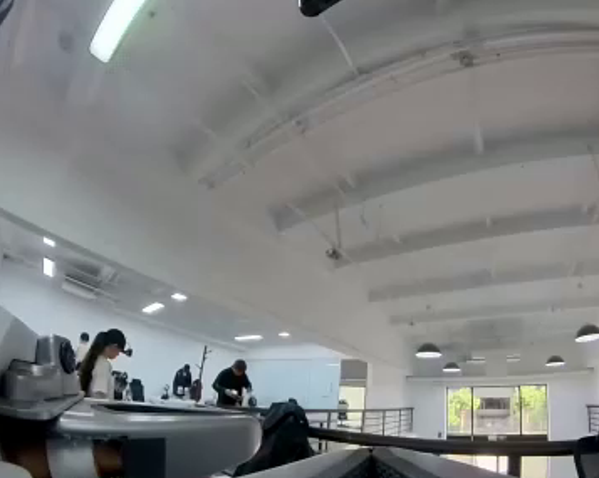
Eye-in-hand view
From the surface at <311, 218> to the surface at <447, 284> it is 268 centimeters.
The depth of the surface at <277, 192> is 325 centimeters.
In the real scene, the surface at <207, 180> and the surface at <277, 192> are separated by 81 centimeters, point to point.
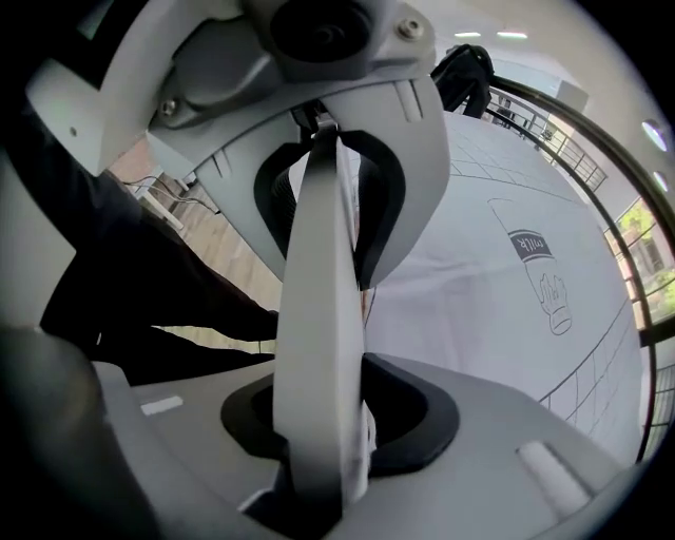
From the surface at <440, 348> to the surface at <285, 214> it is 14 centimeters.
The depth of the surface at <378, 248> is 8 centimeters.
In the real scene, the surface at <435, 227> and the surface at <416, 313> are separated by 10 centimeters, point to point.
